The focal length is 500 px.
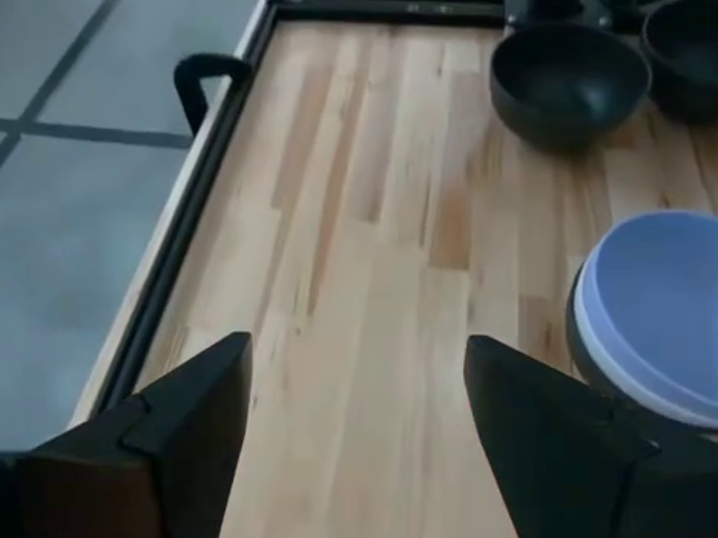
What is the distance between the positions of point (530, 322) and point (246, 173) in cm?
33.2

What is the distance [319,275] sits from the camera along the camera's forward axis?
478mm

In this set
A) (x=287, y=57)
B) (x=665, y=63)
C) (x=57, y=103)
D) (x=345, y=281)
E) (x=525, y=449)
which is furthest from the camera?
(x=57, y=103)

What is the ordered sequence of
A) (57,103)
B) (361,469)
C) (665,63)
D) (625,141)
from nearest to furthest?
1. (361,469)
2. (665,63)
3. (625,141)
4. (57,103)

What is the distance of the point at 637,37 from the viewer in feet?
2.108

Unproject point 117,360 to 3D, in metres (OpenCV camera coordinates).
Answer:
(-0.212, 0.081, 0.420)

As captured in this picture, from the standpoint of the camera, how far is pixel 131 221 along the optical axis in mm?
1635

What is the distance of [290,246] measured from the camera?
0.496 m

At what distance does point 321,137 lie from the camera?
0.576 m

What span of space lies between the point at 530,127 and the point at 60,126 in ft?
6.606

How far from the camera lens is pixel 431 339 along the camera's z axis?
441mm

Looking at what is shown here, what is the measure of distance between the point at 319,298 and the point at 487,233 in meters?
0.177

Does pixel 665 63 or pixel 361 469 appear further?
pixel 665 63

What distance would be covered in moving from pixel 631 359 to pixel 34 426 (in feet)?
4.775

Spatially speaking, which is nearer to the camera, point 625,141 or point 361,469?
point 361,469

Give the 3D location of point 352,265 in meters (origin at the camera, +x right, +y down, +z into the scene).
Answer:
(-0.008, -0.003, 0.483)

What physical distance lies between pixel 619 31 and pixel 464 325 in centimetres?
45.8

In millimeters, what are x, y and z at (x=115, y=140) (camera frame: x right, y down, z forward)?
(-945, -500, 1857)

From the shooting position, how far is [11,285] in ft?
4.950

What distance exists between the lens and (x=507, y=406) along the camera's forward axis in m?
0.088

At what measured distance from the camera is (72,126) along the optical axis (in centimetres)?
190.9

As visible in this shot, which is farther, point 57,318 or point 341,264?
point 57,318

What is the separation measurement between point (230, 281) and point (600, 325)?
31.7 centimetres
